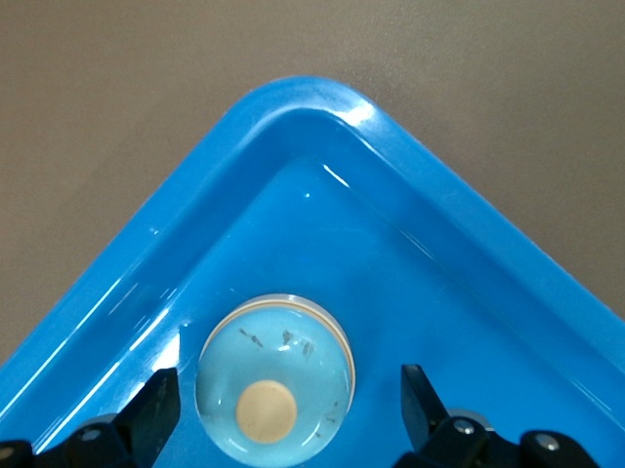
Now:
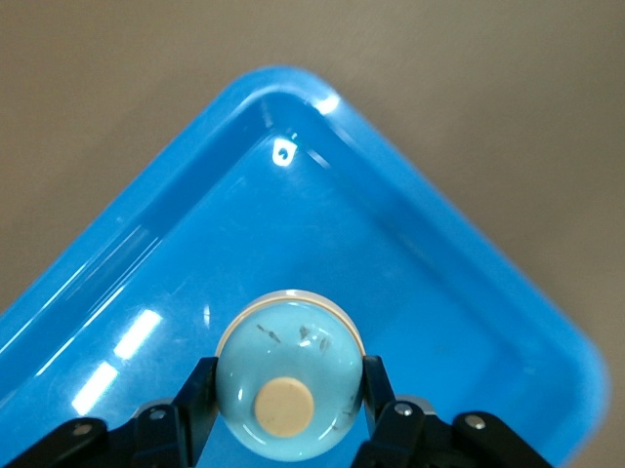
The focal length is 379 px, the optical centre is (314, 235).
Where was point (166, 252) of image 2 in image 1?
[169, 316]
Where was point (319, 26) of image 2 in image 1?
[351, 21]
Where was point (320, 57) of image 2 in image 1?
[354, 59]
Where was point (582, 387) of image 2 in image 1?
out of view
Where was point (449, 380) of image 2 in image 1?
out of view
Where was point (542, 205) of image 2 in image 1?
out of view
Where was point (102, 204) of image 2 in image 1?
[91, 259]
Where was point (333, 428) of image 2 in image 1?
moved
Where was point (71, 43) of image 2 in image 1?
[51, 66]
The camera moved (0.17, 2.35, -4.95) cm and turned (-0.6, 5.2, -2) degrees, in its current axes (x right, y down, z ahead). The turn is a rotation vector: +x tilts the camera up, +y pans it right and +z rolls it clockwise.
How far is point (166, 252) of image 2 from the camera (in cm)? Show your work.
Match in image 1: (169, 316)
Lens distortion: small
Corrected for the turn = (169, 316) rotated by (0.6, -5.2, 2) degrees = (126, 309)
Parallax in y = 309 - 252 = 57 px
Pixels from centre = 309 - 235 = 74 px
Depth = (focal length * move down - pixels from centre * move ahead) / parallax = (379 * 2.35 - 74 * (-4.95)) / 57 = (890.65 - (-366.3)) / 57 = 1256.95 / 57 = 22.1 cm
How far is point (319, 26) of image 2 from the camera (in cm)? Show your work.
Match in image 1: (351, 21)
Lens distortion: small
Corrected for the turn = (351, 21) rotated by (0.6, -5.2, 2) degrees = (324, 18)
Parallax in y = 18 - 26 = -8 px, too small to triangulate
Estimated depth ~ 22.4 cm
